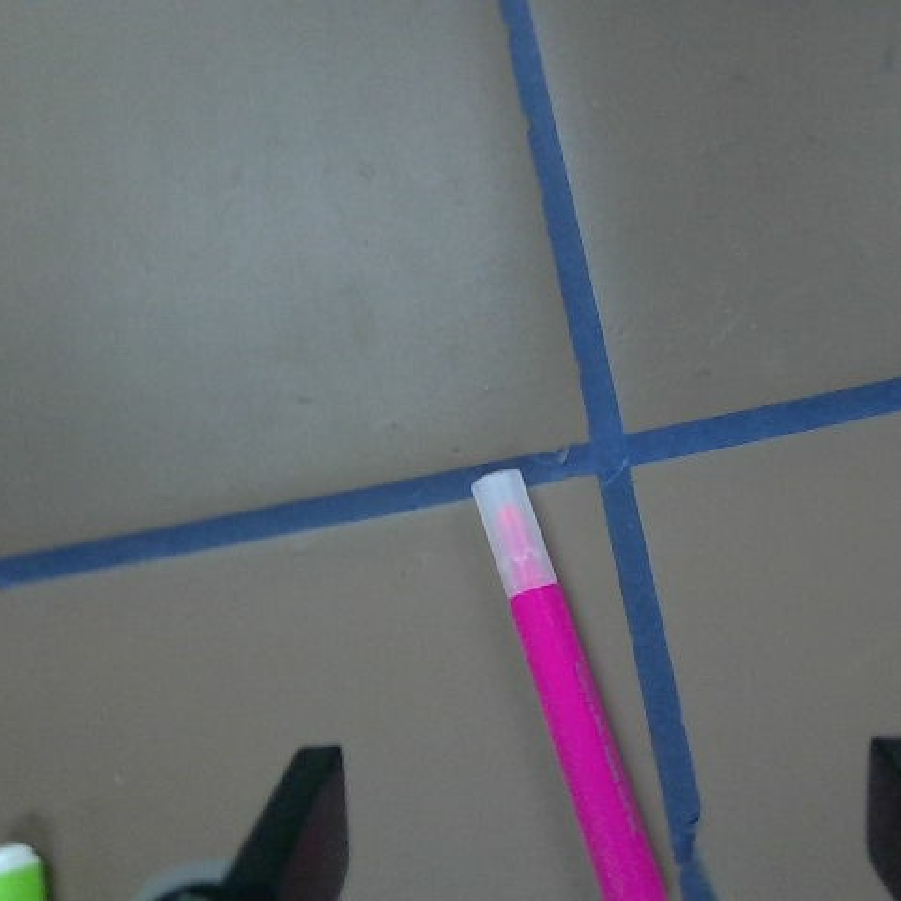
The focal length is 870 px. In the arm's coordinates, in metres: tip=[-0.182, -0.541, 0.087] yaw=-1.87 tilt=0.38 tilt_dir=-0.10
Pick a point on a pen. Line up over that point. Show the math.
Pen: pixel (590, 759)
Going straight down, the gripper lands at: (606, 737)
Error right in the picture ≈ -0.005 m
Error up in the picture ≈ -0.006 m
Picture right, in the arm's axes = (cos(yaw), sin(yaw)) = (cos(-1.87), sin(-1.87)) = (-0.295, -0.956)
Picture up, in the arm's axes = (-sin(yaw), cos(yaw)) = (0.956, -0.295)
Move = error right × picture right + error up × picture up = -0.005 × (-0.295, -0.956) + (-0.006) × (0.956, -0.295) = (-0.004, 0.007) m
New position = tip + move = (-0.182, -0.541) + (-0.004, 0.007) = (-0.186, -0.534) m
Distance to move = √((-0.004)² + 0.007²) = 0.008 m
Lined up before the move (within 0.02 m)? 0.008 < 0.02, so yes
